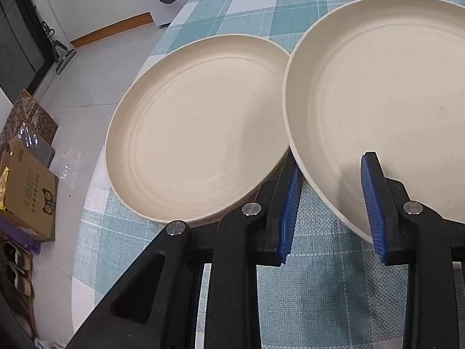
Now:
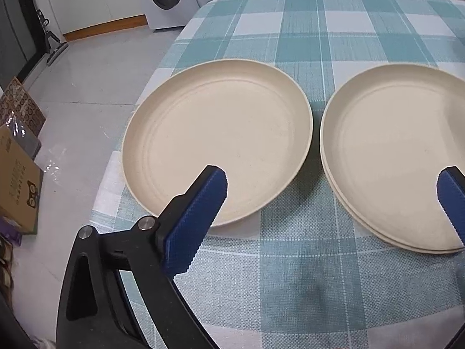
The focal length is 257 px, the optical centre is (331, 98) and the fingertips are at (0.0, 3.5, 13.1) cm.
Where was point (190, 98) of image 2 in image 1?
[177, 82]
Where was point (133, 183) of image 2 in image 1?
[116, 177]
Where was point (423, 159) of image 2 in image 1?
[439, 121]
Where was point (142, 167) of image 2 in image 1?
[127, 160]
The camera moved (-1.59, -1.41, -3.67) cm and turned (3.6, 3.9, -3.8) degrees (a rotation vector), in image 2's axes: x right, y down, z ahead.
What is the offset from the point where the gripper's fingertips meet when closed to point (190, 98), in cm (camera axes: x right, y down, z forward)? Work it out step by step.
In image 1: (177, 82)
Lens distortion: too large to triangulate
Estimated depth ≈ 26.4 cm
Right of the camera ≈ -16.3 cm
Down from the camera ≈ 0.0 cm
From the fingertips = (right, down, depth) − fingertips = (-16.3, 0.0, 26.4) − (0.0, 3.5, 13.1) = (-16.3, -3.5, 13.3) cm
Between the fingers? no
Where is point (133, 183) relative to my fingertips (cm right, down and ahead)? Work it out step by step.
In image 1: (116, 177)
Lens distortion: too large to triangulate
Estimated depth ≈ 17.0 cm
Right of the camera ≈ -17.8 cm
Down from the camera ≈ 7.7 cm
From the fingertips = (right, down, depth) − fingertips = (-17.8, 7.7, 17.0) − (0.0, 3.5, 13.1) = (-17.8, 4.2, 3.9) cm
Between the fingers? no
